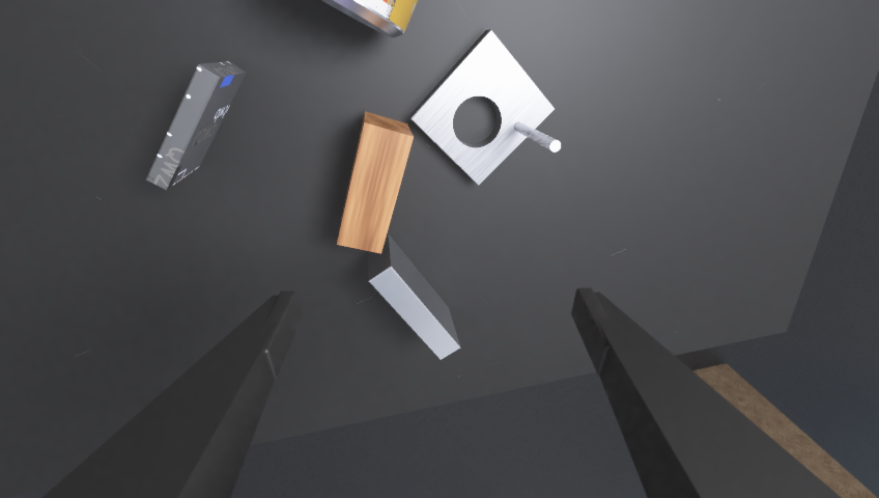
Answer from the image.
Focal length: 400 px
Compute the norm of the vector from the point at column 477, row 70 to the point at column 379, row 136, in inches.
approx. 3 inches
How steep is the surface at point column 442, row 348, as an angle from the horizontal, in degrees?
approx. 0 deg
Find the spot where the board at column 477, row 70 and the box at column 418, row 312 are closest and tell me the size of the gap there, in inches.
approx. 3 inches
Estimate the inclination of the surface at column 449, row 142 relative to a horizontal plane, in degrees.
approx. 0 deg
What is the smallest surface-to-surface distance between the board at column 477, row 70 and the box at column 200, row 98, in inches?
approx. 4 inches
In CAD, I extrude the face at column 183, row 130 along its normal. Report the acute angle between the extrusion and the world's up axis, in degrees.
approx. 0 deg
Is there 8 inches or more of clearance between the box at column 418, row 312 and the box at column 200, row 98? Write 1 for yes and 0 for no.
0
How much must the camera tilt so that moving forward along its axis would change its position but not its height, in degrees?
approx. 62 deg
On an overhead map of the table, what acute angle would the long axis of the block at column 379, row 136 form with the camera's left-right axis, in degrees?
approx. 73 deg
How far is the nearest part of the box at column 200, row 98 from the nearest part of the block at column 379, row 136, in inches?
approx. 3 inches
